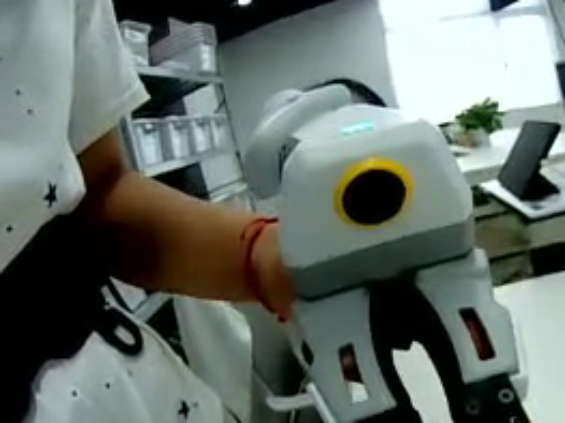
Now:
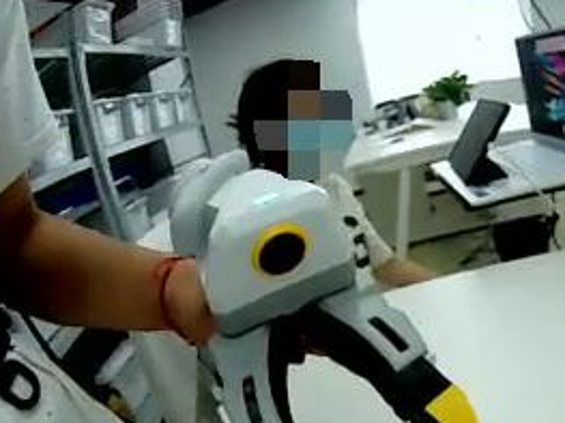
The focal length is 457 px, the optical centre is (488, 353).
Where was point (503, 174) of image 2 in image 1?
[556, 190]
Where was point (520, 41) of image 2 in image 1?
[561, 65]
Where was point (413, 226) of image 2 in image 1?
hidden
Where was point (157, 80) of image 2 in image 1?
[192, 105]
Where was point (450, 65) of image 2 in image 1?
[480, 93]
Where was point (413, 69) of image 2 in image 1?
[443, 98]
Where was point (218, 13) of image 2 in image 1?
[248, 41]
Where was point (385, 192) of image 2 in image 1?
hidden
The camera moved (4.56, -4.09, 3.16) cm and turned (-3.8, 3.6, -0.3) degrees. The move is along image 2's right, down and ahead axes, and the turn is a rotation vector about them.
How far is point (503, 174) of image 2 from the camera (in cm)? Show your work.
In image 1: (556, 190)
Lens distortion: too large to triangulate
Estimated depth ≈ 70.8 cm
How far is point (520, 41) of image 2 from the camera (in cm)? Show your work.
In image 1: (561, 65)
Lens distortion: too large to triangulate
Estimated depth ≈ 77.2 cm
